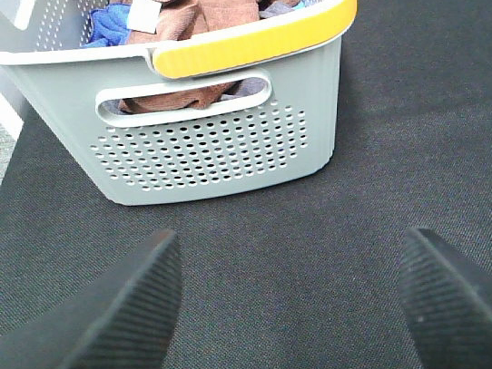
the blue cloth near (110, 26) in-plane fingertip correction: left by 18.4 cm, up by 1.8 cm
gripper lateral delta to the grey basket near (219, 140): left by 5.3 cm
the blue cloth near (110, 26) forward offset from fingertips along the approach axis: 39.4 cm
